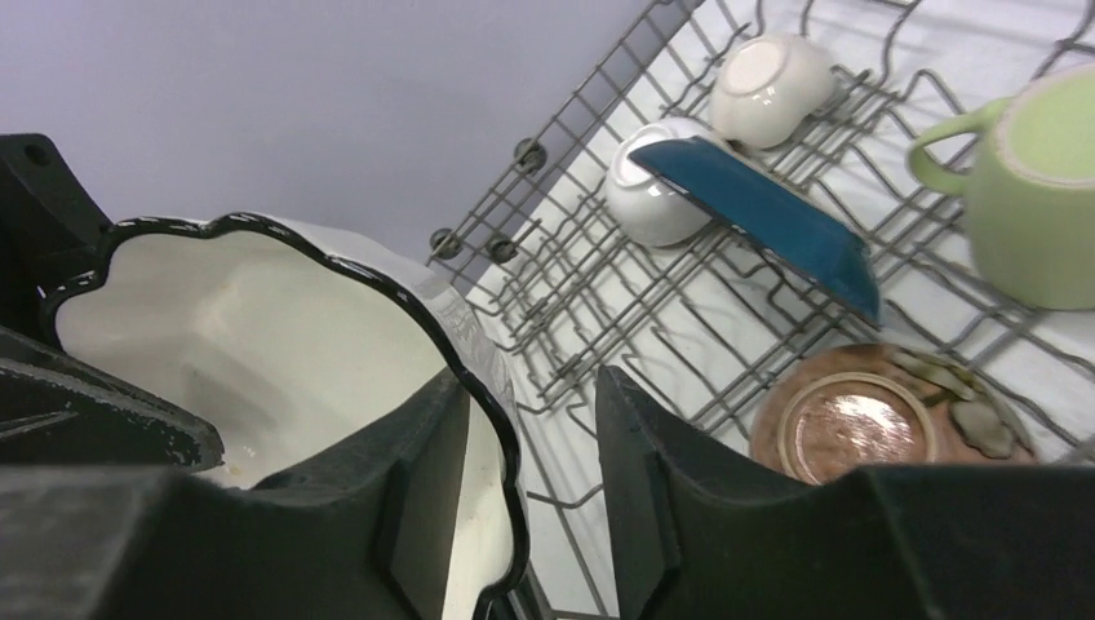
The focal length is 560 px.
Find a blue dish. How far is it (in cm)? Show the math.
Location: (727, 187)
Edges: (662, 142), (879, 289)
Size in pixels = sqrt((879 - 662)^2 + (289 - 142)^2) = 262 px
Physical size ≈ 12.7 cm
Depth = focal length * physical size / size in pixels = 560 * 12.7 / 262 = 27.1 cm
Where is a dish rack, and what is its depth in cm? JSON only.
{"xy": [690, 313], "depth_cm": 43.4}
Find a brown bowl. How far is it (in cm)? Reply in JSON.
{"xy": [876, 403], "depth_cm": 25.1}
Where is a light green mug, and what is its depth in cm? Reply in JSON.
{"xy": [1028, 184], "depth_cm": 21.8}
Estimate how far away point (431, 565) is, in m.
0.096
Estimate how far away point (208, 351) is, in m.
0.183
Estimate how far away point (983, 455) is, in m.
0.230
